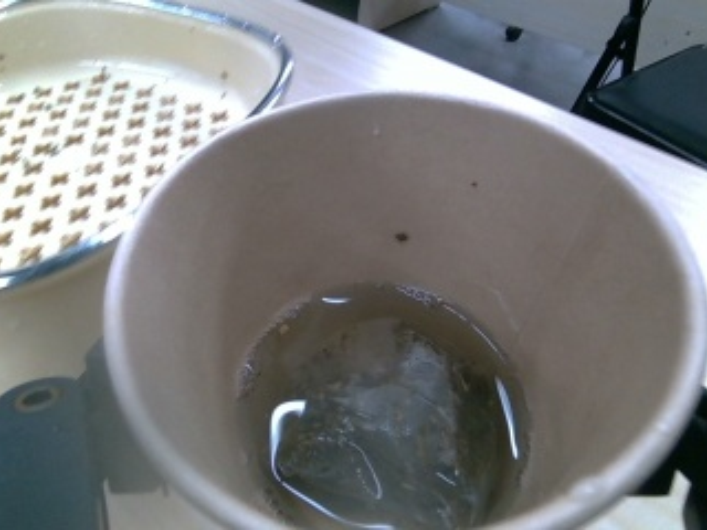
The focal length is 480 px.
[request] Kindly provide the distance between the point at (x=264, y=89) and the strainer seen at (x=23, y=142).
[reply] about 0.092 metres
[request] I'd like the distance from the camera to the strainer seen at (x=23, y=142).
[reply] about 0.169 metres
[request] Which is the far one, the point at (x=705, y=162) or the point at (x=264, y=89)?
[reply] the point at (x=705, y=162)
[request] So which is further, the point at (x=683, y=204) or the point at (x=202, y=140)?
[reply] the point at (x=683, y=204)
